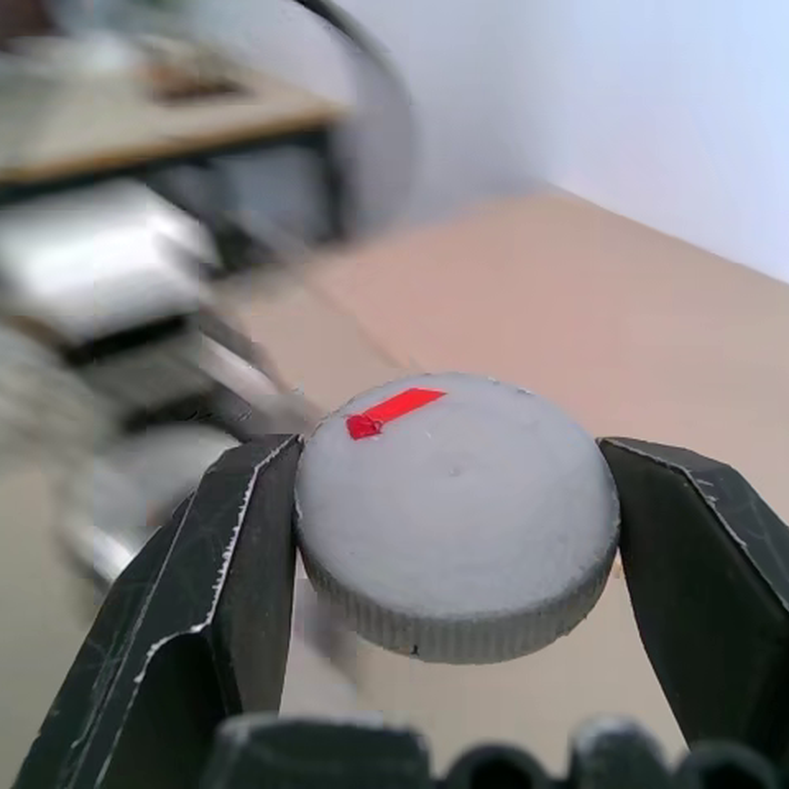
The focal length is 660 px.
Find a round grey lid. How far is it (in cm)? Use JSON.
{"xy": [457, 510], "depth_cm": 9.2}
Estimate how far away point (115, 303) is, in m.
0.169
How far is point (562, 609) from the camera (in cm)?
8.4
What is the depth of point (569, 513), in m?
0.091
